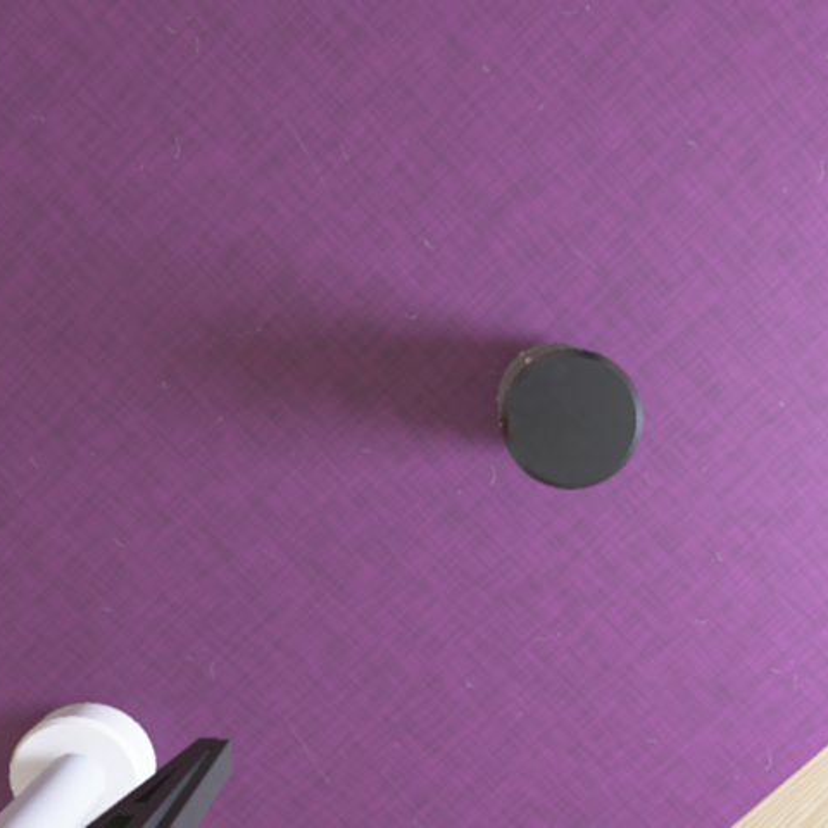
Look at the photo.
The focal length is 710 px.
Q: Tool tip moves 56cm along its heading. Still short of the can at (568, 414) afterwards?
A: no
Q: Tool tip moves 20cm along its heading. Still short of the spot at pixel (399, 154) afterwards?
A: yes
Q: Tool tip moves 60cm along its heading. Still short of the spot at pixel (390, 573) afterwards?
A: no
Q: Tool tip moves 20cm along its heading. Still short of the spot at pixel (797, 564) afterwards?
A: yes
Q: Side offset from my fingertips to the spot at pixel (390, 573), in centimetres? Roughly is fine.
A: 9cm to the left
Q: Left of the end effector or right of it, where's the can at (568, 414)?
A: right
